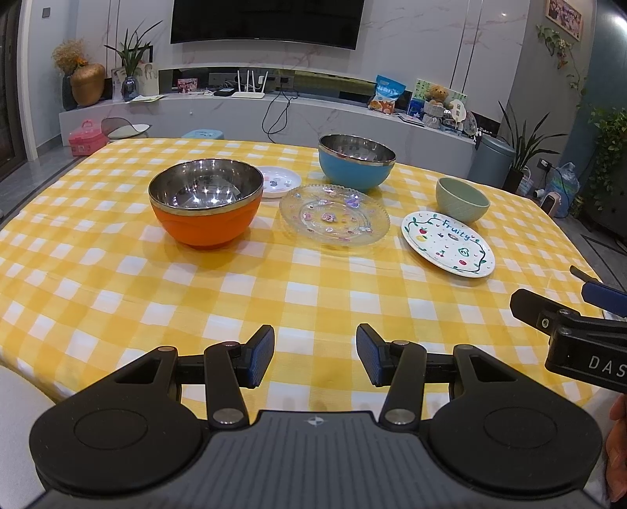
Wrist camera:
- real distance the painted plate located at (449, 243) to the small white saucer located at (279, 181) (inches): 10.8
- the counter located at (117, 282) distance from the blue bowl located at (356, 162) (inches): 13.5
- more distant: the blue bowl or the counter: blue bowl
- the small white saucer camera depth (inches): 17.8
